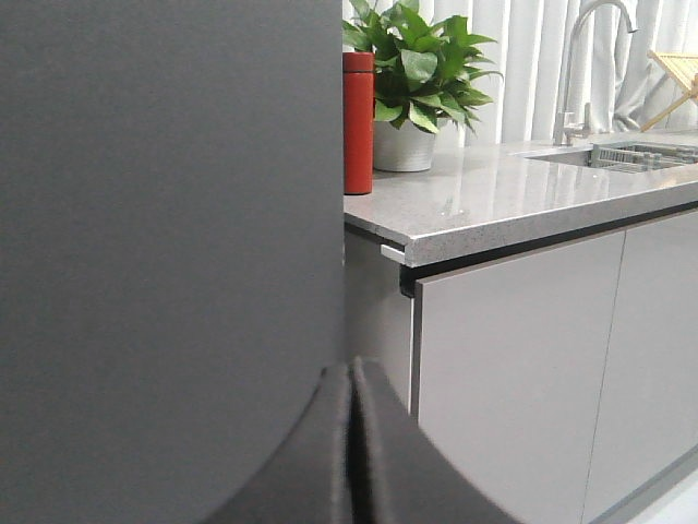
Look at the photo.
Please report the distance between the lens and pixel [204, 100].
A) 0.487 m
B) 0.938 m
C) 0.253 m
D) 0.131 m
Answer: A)
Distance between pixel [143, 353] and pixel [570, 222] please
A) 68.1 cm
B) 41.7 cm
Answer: A)
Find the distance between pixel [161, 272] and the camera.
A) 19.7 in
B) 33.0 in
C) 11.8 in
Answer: A)
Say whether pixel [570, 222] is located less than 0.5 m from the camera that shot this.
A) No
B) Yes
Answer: A)
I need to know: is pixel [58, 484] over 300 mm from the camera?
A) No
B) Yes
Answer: B)
